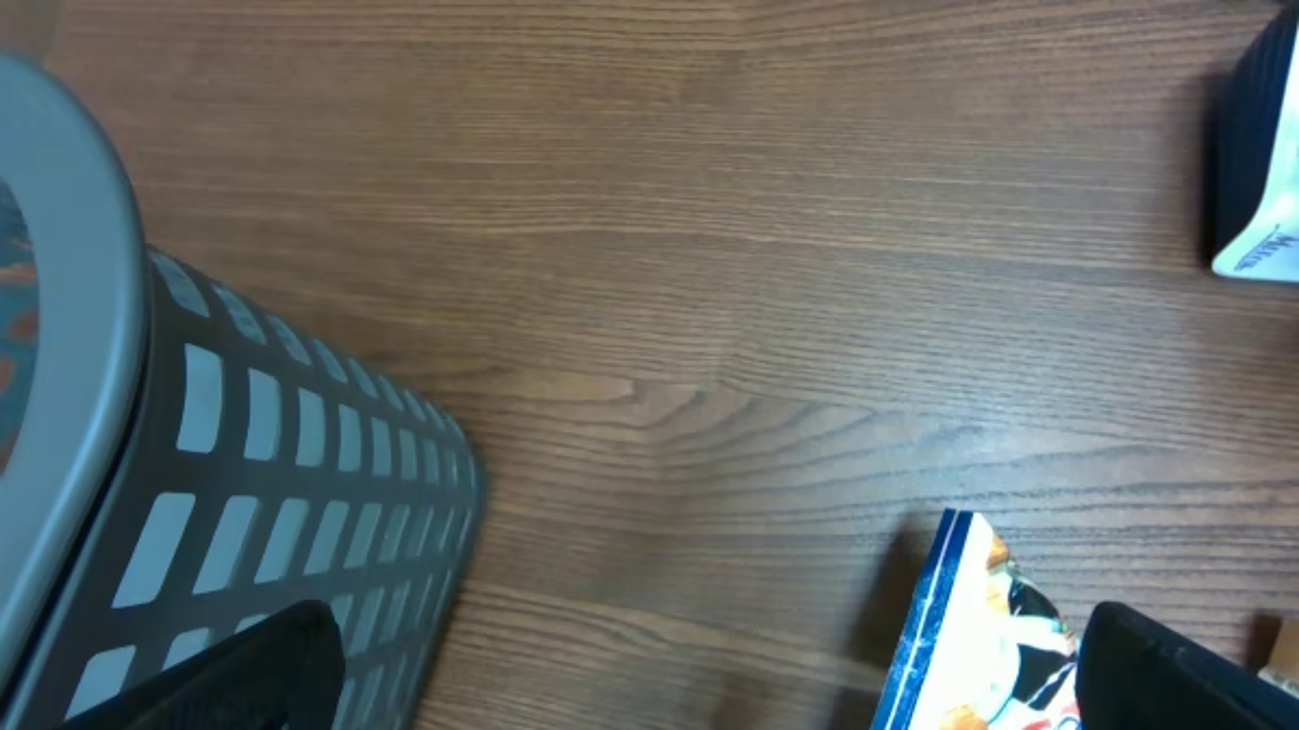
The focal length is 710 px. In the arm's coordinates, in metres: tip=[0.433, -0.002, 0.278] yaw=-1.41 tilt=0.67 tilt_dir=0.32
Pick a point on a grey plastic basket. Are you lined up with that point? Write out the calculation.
Grey plastic basket: at (240, 479)
Spot straight below the gripper: (761, 567)
Gap right in the picture ≈ -0.129 m
Gap up in the picture ≈ 0.027 m
Picture right, in the arm's axes = (cos(yaw), sin(yaw)) = (cos(-1.41), sin(-1.41)) = (0.160, -0.987)
Picture up, in the arm's axes = (-sin(yaw), cos(yaw)) = (0.987, 0.160)
Move = gap right × picture right + gap up × picture up = -0.129 × (0.160, -0.987) + 0.027 × (0.987, 0.160) = (0.006, 0.132) m
Target = tip + move = (0.433, -0.002) + (0.006, 0.132) = (0.439, 0.130) m
Length of the move = √(0.006² + 0.132²) = 0.132 m
Lined up (within 0.02 m)? 0.132 ≥ 0.02, so no
